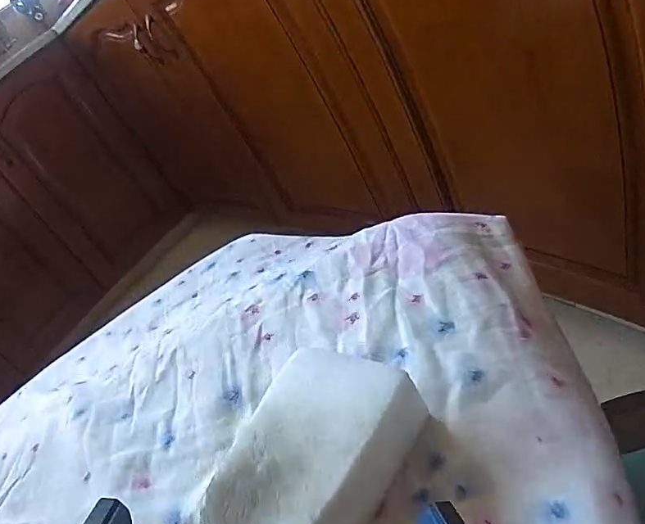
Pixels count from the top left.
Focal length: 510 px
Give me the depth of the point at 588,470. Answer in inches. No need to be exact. Roughly 5 inches from the viewpoint.
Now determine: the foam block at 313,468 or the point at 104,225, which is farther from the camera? The point at 104,225, I'd say.
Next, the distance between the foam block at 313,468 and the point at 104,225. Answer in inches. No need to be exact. They're about 54 inches apart.
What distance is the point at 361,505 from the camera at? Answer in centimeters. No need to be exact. Its depth is about 15 centimeters.
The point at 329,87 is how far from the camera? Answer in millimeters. About 748 millimeters from the camera.
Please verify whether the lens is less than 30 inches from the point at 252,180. no
